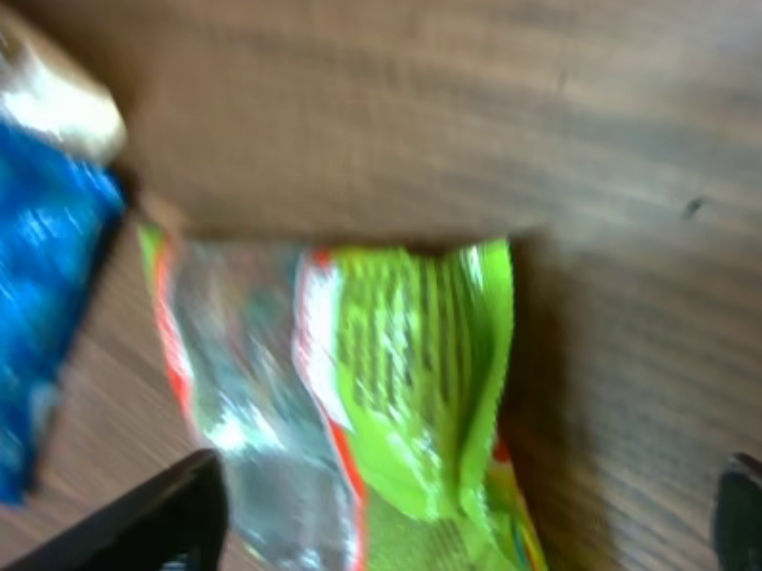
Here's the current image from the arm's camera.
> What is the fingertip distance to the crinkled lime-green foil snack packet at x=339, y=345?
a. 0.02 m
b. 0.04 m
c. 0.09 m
c
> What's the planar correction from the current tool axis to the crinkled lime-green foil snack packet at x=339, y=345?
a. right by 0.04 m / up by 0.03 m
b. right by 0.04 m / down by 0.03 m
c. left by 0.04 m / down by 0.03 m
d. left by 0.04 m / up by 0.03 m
c
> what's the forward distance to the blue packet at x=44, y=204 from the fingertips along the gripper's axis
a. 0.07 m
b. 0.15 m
b
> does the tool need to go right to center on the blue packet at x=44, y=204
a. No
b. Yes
a
